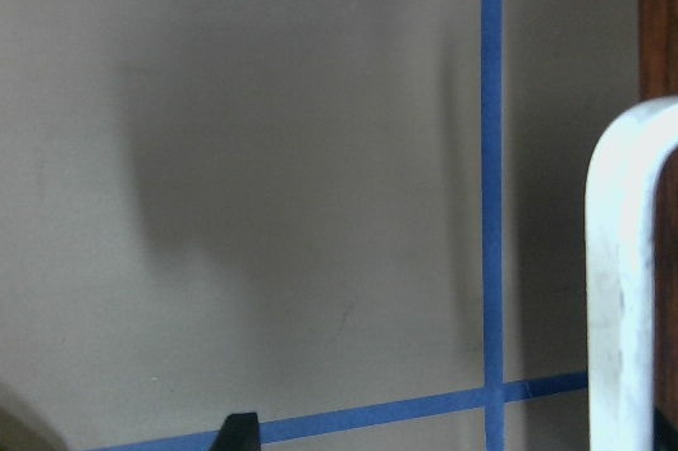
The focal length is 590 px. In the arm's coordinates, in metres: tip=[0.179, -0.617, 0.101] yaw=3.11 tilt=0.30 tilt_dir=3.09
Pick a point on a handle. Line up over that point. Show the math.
Handle: pixel (615, 325)
Where the gripper would land: (345, 311)
Error right in the image ≈ 0.030 m
Error up in the image ≈ 0.034 m (measured parallel to the ground, though from here the point appears below the landing spot)
Image right, in the arm's axes = (cos(yaw), sin(yaw)) = (cos(3.11), sin(3.11)) = (-1.000, 0.032)
Image up, in the arm's axes = (-sin(yaw), cos(yaw)) = (-0.032, -1.000)
Move = error right × image right + error up × image up = 0.030 × (-1.000, 0.032) + 0.034 × (-0.032, -1.000) = (-0.031, -0.033) m
Goal = tip + move = (0.179, -0.617) + (-0.031, -0.033) = (0.148, -0.650) m
Distance to move = √((-0.031)² + (-0.033)²) = 0.045 m
Already lined up (within 0.02 m)? 0.045 ≥ 0.02, so no
